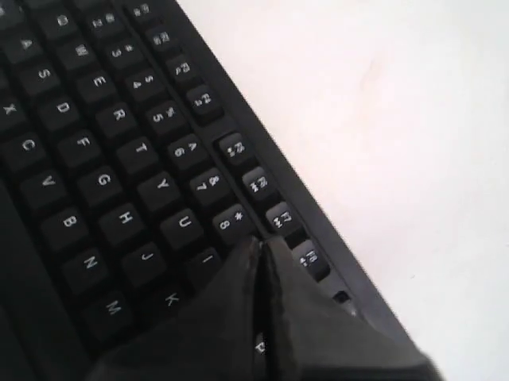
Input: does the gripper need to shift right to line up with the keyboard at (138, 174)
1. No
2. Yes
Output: 1
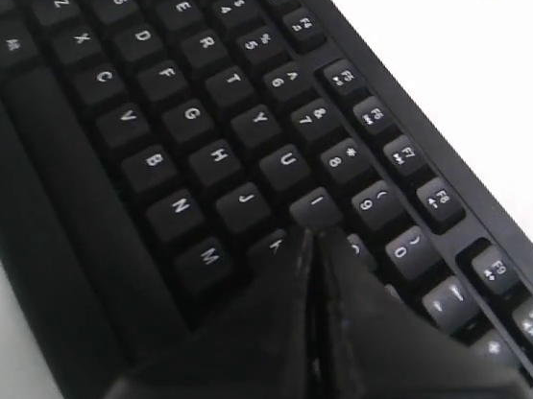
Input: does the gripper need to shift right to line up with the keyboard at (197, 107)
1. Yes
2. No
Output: 2
